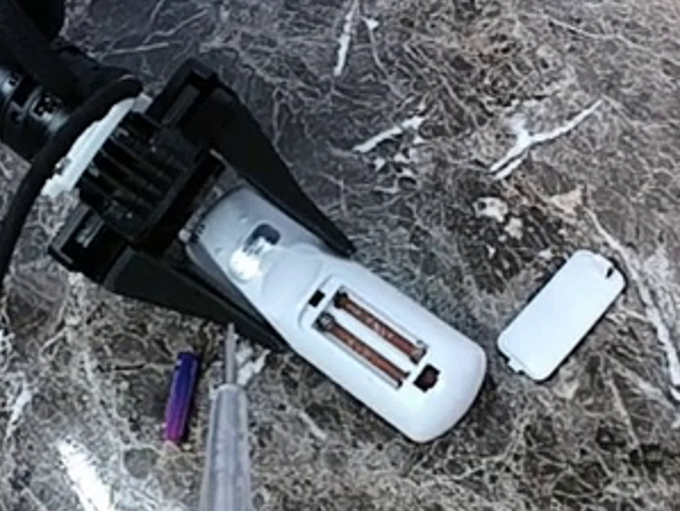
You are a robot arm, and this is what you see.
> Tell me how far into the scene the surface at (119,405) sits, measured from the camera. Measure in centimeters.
35.8 centimeters
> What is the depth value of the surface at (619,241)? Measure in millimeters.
339 millimeters
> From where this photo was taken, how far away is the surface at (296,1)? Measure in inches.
18.2 inches
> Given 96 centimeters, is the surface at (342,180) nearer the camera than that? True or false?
true
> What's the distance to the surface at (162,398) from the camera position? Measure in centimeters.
35.5 centimeters
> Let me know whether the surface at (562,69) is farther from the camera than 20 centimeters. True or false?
true
